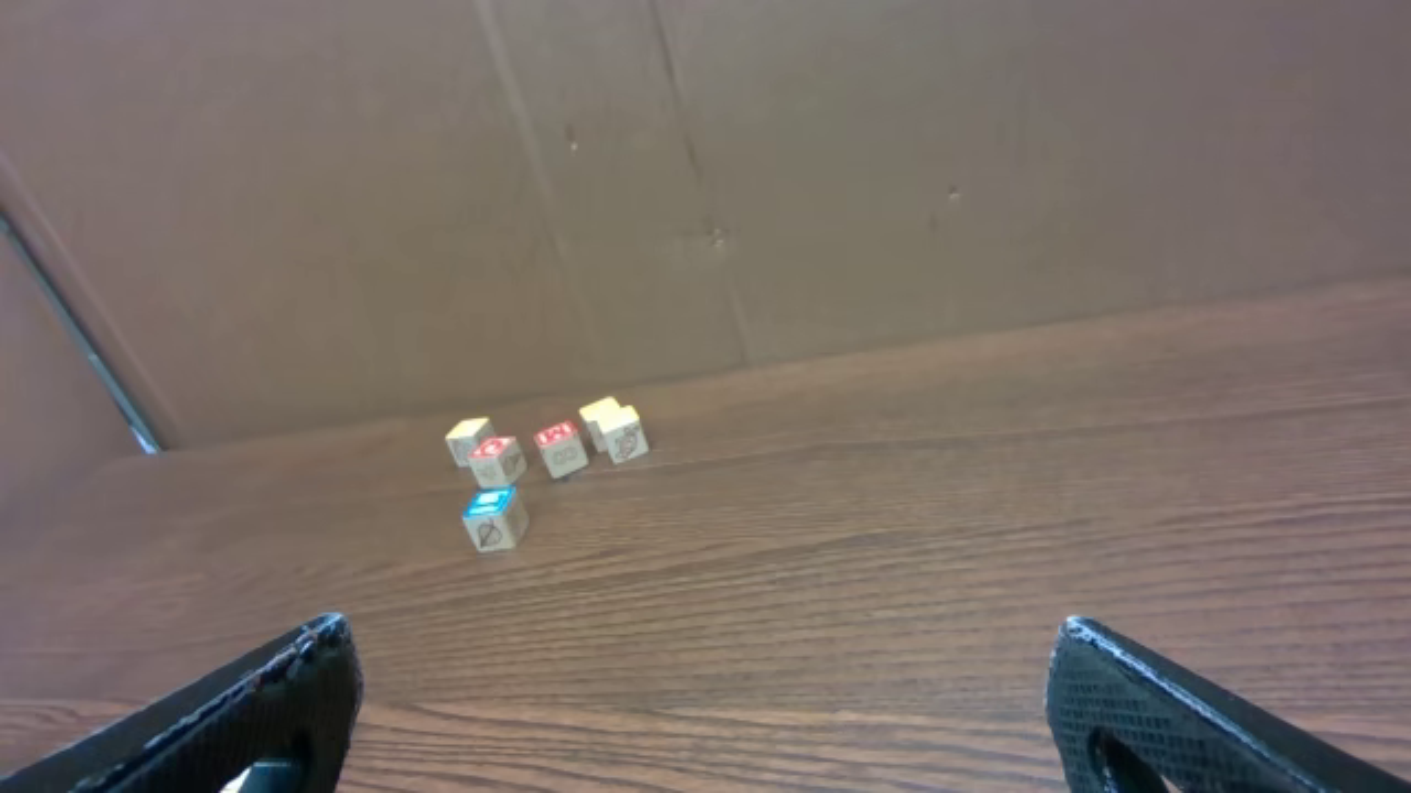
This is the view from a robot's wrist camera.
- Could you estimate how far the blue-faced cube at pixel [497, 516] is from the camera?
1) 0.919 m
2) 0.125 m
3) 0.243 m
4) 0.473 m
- 4
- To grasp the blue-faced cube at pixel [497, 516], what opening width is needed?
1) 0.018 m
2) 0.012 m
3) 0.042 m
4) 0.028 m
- 3
